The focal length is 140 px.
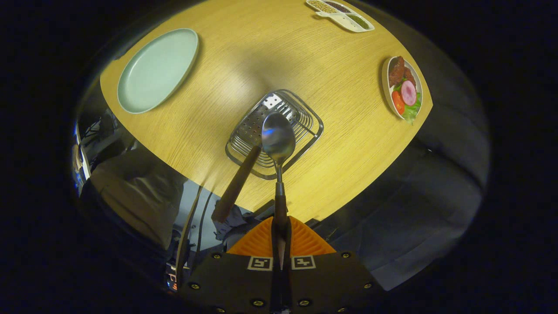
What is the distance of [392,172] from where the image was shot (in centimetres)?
38.2

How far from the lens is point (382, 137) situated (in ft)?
0.97

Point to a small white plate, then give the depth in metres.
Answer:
(386, 89), 0.206 metres

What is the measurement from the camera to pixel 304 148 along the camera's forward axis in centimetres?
27.5

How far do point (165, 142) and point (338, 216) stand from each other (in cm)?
54.0

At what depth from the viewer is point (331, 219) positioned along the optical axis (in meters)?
0.43

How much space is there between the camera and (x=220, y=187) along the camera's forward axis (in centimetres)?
29.3

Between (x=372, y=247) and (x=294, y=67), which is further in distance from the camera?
(x=372, y=247)

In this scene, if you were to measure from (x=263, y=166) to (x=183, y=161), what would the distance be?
6.77 inches

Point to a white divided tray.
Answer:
(345,19)

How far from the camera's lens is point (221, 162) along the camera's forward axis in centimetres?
26.2

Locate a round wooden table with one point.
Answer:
(226, 56)

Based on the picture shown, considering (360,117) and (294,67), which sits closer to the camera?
(294,67)

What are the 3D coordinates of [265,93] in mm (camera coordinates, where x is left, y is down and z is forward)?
(28, -129, 208)

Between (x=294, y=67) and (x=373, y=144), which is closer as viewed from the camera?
(x=294, y=67)

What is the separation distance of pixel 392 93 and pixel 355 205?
398 millimetres

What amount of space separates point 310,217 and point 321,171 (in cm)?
19.7

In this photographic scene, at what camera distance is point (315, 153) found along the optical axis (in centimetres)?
28.6

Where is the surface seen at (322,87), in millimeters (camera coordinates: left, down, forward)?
(-71, -153, 216)

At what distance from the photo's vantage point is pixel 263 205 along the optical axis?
34.9 cm
